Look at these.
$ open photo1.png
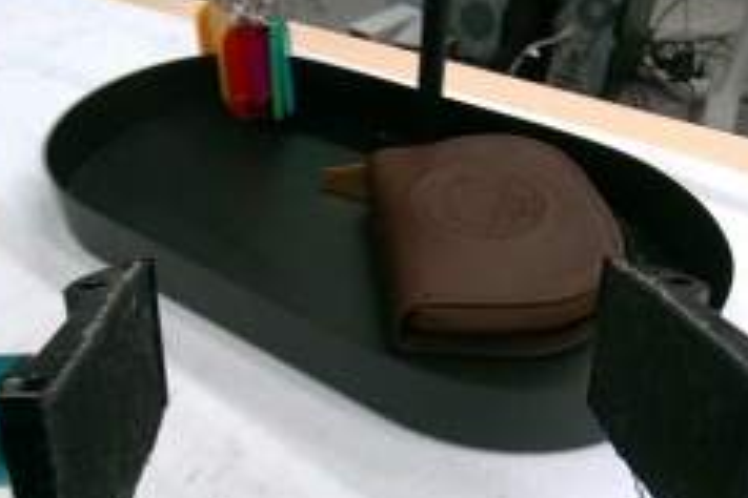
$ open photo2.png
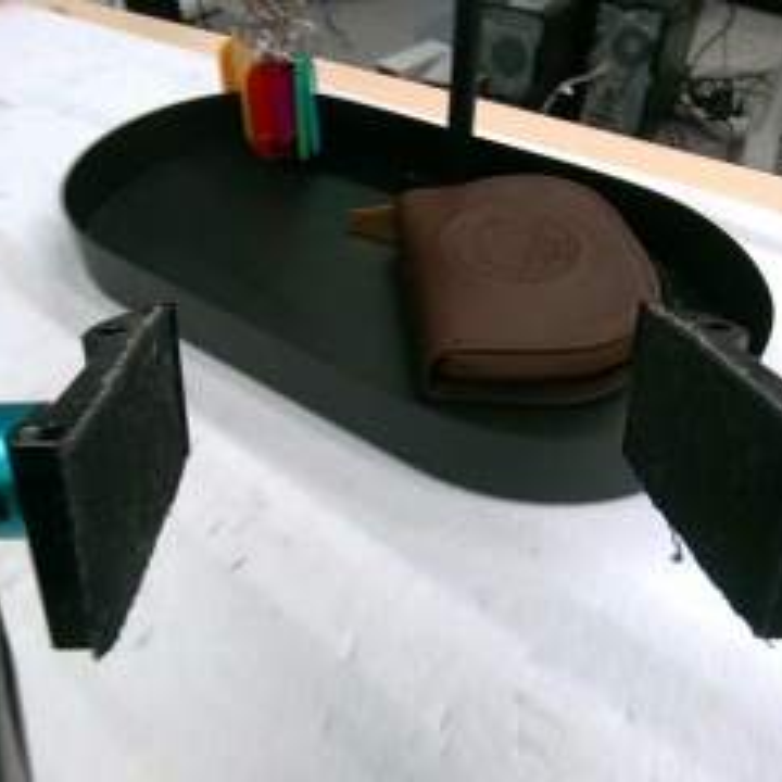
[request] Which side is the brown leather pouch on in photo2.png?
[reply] Right.
